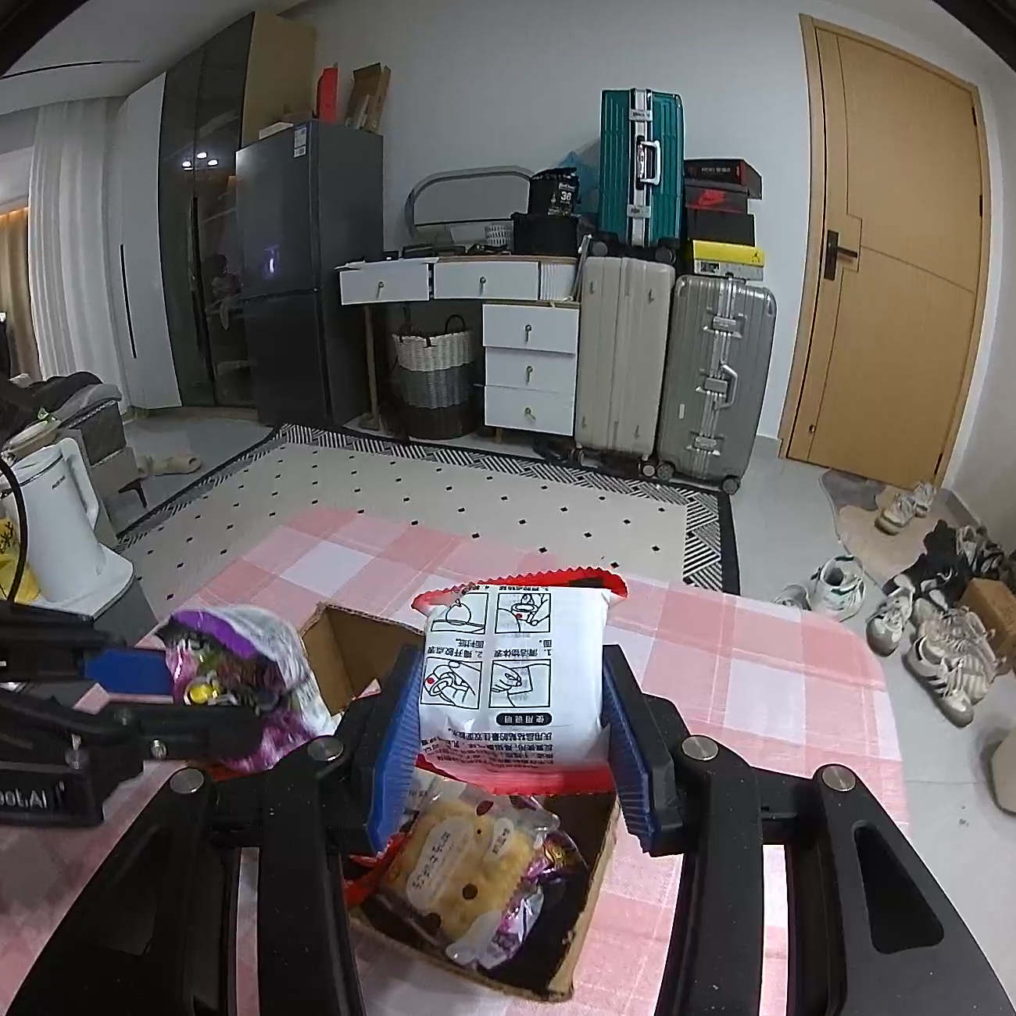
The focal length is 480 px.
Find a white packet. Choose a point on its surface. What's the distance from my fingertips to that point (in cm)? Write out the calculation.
Where the fingertips would meet: at (514, 674), depth ~ 12.9 cm
White packet: at (512, 664), depth ~ 11.2 cm
Forward = object depth - fingertip depth = 11.2 - 12.9 = -1.7 cm
Right of the fingertips ~ -0.1 cm
Down from the fingertips ~ -0.7 cm
Straight-line distance = sqrt(forward**2 + right**2 + down**2) = sqrt((-1.7)**2 + (-0.1)**2 + (-0.7)**2) = 1.8 cm
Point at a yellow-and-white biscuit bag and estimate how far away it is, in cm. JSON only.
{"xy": [465, 868], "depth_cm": 18.3}
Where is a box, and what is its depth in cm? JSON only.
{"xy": [332, 656], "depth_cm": 30.7}
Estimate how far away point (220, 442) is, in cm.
224.1
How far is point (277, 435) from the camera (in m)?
2.269
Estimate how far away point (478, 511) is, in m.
1.682
